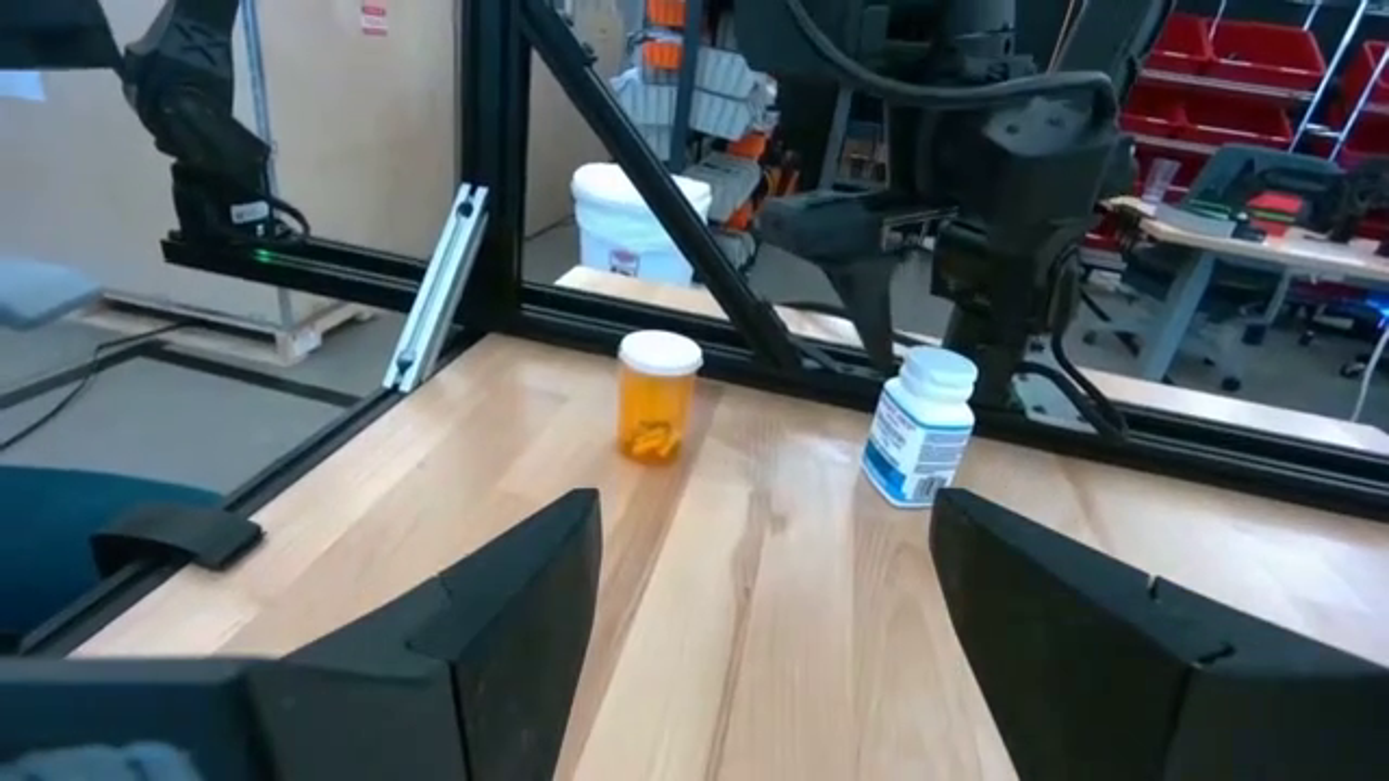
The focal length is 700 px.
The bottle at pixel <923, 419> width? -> 0.052 meters
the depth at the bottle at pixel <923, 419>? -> 0.375 meters
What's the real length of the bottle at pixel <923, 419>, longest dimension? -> 0.091 meters
